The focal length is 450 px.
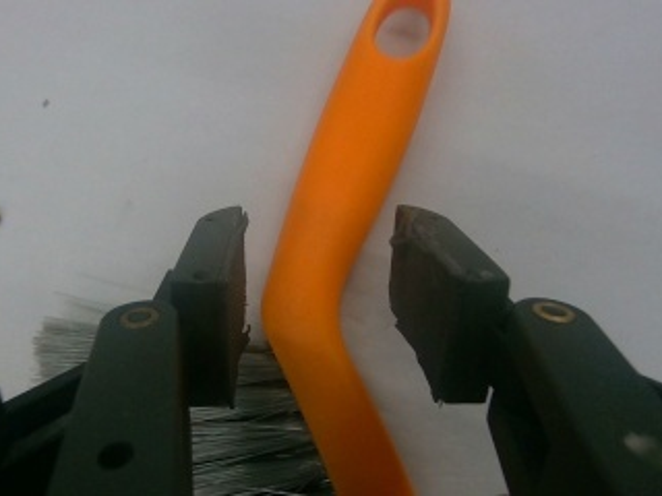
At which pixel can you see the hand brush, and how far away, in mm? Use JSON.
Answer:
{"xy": [336, 257], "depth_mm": 112}

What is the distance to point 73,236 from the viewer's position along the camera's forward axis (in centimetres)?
12.2

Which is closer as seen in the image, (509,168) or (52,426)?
(52,426)

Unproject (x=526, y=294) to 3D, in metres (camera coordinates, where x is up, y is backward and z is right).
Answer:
(-0.013, -0.126, 0.052)

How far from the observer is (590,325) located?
0.234ft

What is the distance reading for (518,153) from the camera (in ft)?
0.444

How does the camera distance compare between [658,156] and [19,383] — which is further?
[658,156]

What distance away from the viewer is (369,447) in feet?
0.338

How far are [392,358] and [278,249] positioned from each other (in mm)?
42

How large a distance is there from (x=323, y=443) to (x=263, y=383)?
0.019 m

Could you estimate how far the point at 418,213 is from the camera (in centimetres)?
9.7

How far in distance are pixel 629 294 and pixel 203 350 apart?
0.375ft

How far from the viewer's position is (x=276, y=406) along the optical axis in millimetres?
107

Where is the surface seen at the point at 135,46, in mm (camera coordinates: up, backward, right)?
(64, -136, -62)

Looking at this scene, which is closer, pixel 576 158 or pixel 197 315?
pixel 197 315

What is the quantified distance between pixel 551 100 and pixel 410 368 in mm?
90

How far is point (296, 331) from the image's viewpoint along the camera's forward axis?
0.106 metres

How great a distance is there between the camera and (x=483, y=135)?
13.6 cm
